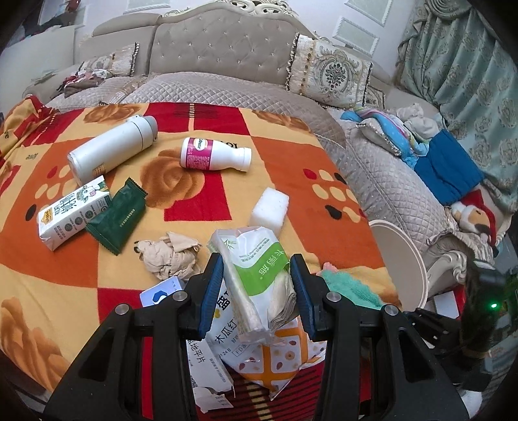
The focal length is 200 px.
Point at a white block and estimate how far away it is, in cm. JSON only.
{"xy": [268, 212], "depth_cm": 24.3}
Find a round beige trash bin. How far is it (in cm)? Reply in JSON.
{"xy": [400, 253], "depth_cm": 45.9}
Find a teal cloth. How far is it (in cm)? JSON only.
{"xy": [340, 282], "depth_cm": 18.4}
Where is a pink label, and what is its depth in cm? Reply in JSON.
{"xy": [198, 152], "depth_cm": 27.9}
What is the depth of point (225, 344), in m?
0.150
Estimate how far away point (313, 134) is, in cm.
52.3
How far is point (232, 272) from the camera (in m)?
0.110
